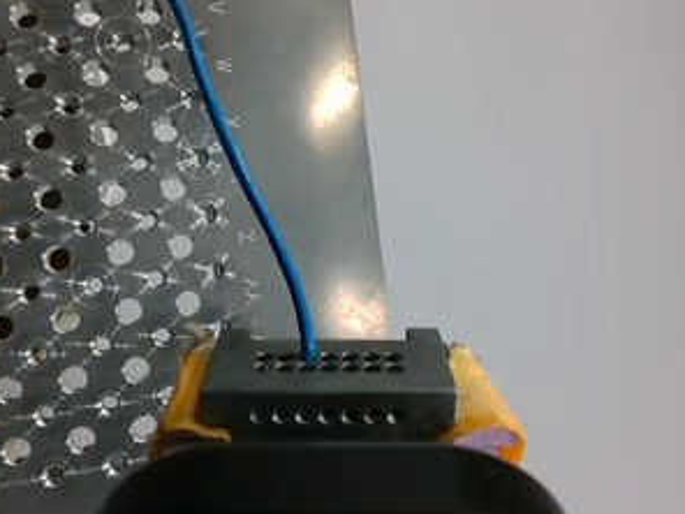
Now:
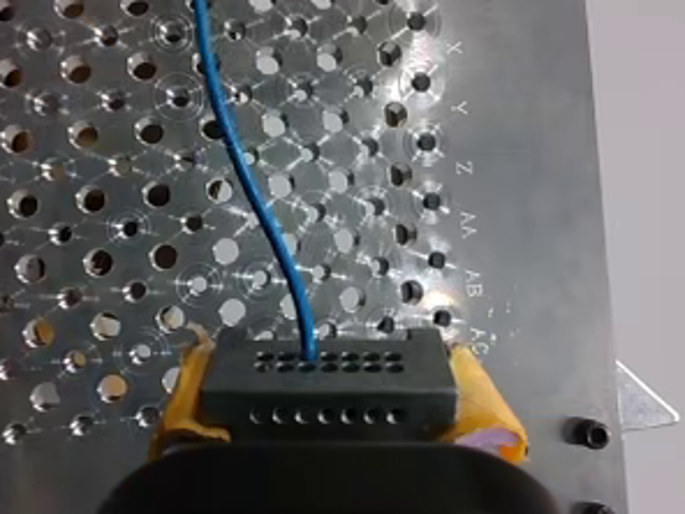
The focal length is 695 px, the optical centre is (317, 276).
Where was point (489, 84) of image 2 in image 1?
[269, 156]
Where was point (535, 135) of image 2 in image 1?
[316, 203]
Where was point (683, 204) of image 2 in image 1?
[469, 262]
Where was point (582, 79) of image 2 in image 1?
[360, 149]
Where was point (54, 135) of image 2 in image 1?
out of view
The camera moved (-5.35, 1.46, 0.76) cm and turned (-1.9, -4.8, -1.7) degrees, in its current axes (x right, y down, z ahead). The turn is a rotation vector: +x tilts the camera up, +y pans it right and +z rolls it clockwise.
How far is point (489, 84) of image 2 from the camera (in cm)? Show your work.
Same point in image 1: (269, 156)
Lens distortion: small
With the camera's turn undone = (269, 156) rotated by (1.9, 4.8, 1.7) degrees = (331, 132)
Disparity in x = 331 - 489 = -158 px
Pixels from centre = 331 - 317 = 14 px
Depth = (focal length * move right - pixels from centre * move ahead) / disparity = (695 * (-5.35) - 14 * 0.76) / (-158) = (-3718.25 - 10.64) / (-158) = -3728.89 / (-158) = 23.6 cm
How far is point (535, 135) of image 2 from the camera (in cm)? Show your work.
Same point in image 1: (316, 203)
Lens distortion: small
With the camera's turn undone = (316, 203) rotated by (1.9, 4.8, 1.7) degrees = (377, 180)
Disparity in x = 377 - 535 = -158 px
Pixels from centre = 377 - 317 = 60 px
Depth = (focal length * move right - pixels from centre * move ahead) / disparity = (695 * (-5.35) - 60 * 0.76) / (-158) = (-3718.25 - 45.6) / (-158) = -3763.85 / (-158) = 23.8 cm
